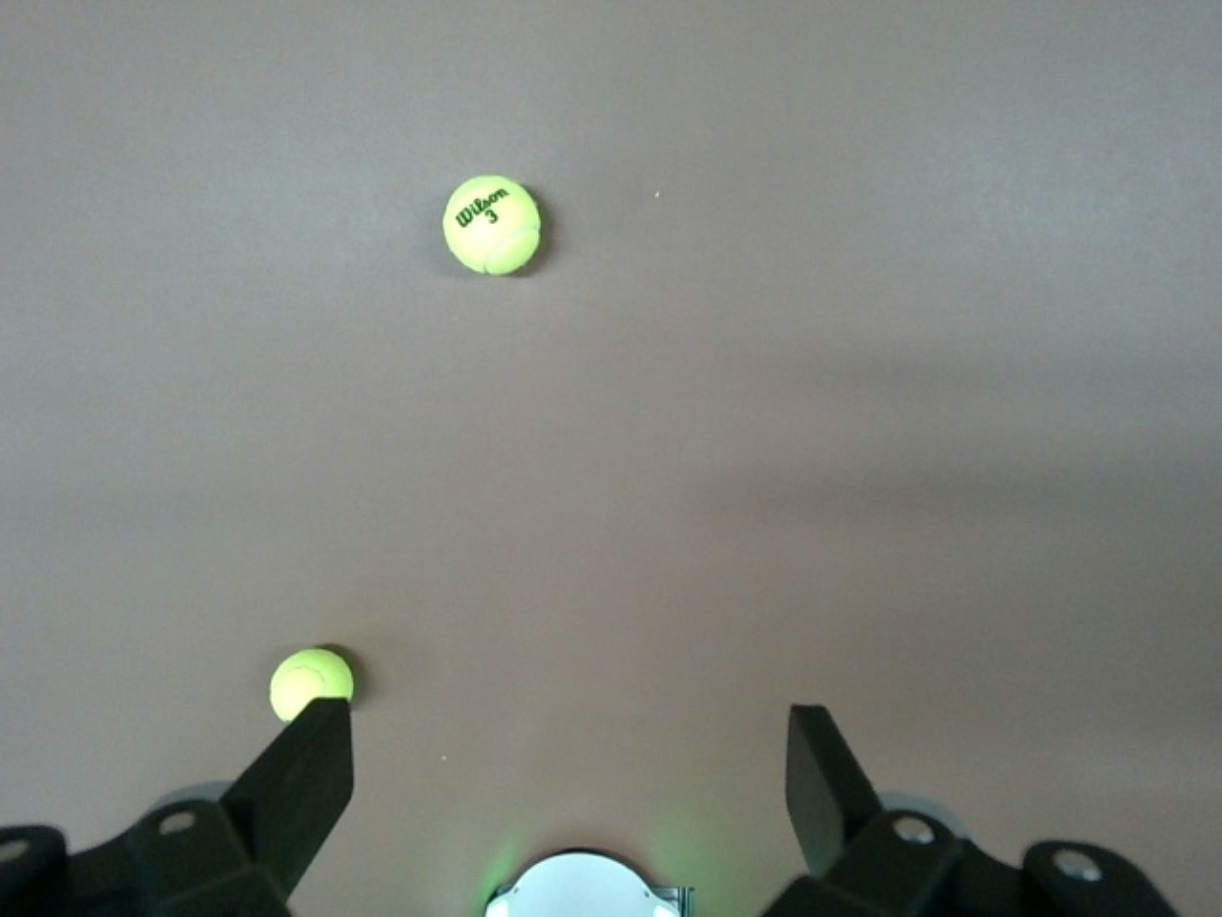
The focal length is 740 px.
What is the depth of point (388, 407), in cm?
60.9
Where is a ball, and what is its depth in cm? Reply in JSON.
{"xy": [489, 224], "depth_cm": 50.9}
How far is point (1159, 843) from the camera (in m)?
0.676
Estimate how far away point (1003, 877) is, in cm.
10.3
